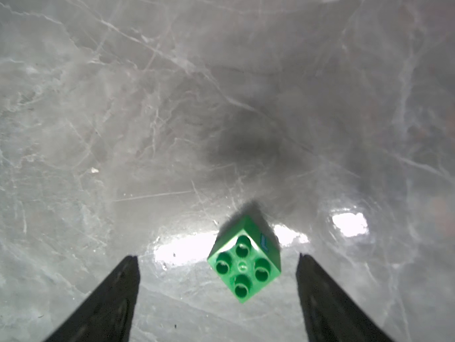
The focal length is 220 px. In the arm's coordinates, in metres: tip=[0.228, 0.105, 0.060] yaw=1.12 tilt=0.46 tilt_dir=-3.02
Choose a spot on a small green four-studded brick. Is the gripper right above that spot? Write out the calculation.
Small green four-studded brick: pixel (244, 258)
Going straight down, the gripper lands at: (234, 215)
Offset right in the picture ≈ 0.009 m
Offset up in the picture ≈ -0.014 m
Picture right, in the arm's axes = (cos(yaw), sin(yaw)) = (cos(1.12), sin(1.12)) = (0.436, 0.900)
Picture up, in the arm's axes = (-sin(yaw), cos(yaw)) = (-0.900, 0.436)
Move = offset right × picture right + offset up × picture up = 0.009 × (0.436, 0.900) + (-0.014) × (-0.900, 0.436) = (0.017, 0.002) m
New position = tip + move = (0.228, 0.105) + (0.017, 0.002) = (0.245, 0.107) m
Length of the move = √(0.017² + 0.002²) = 0.017 m
Lined up (within 0.02 m)? 0.017 < 0.02, so yes
